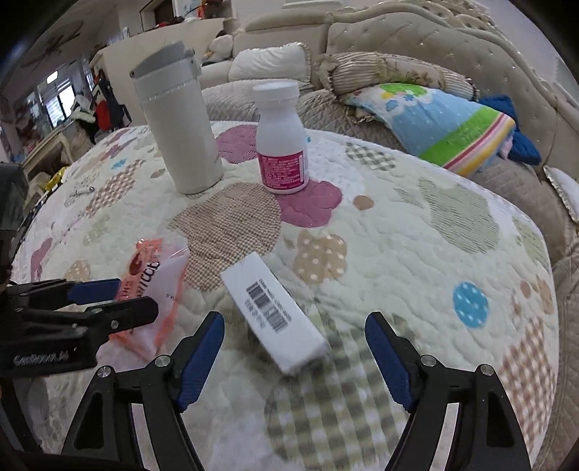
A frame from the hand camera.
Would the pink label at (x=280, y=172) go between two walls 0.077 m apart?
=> yes
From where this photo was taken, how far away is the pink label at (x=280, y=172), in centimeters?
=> about 19.6 cm
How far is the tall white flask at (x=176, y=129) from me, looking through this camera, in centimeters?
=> about 16.7 cm
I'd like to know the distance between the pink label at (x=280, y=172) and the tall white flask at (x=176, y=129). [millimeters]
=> about 113 mm
